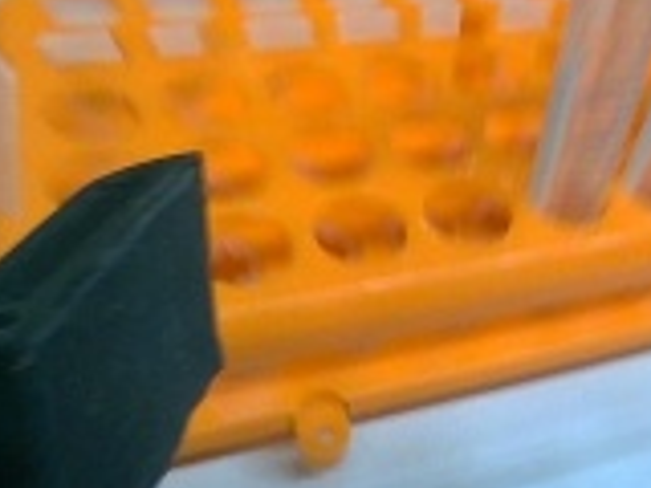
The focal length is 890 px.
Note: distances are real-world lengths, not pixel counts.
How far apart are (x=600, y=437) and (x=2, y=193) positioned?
0.445ft

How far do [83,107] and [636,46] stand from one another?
11.8 centimetres

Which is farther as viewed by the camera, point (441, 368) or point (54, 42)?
point (54, 42)

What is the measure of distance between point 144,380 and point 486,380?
0.407ft

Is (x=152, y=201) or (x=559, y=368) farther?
(x=559, y=368)

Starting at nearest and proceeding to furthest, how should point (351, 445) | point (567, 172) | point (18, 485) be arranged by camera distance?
point (18, 485) → point (567, 172) → point (351, 445)

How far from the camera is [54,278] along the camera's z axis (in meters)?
0.074

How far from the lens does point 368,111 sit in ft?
0.653

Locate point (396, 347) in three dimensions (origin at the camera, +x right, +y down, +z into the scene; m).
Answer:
(0.015, 0.021, 0.184)

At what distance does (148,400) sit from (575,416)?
142 mm

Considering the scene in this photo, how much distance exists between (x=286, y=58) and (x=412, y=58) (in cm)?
3.0

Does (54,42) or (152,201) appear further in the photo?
(54,42)

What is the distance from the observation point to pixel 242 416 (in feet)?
0.586

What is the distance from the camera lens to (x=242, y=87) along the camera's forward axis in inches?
8.03

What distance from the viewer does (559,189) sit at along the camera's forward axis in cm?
17.5

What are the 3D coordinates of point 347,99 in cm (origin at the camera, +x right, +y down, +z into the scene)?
(0.6, -3.3, 20.2)

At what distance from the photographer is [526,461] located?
194 mm

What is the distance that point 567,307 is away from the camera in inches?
7.55

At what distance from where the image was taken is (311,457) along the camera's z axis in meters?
0.181

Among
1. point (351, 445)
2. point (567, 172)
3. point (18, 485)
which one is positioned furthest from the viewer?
point (351, 445)

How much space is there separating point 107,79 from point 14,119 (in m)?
0.023

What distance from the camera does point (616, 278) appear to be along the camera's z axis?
180mm

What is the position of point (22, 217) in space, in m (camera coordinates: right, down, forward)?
(-0.054, -0.005, 0.171)
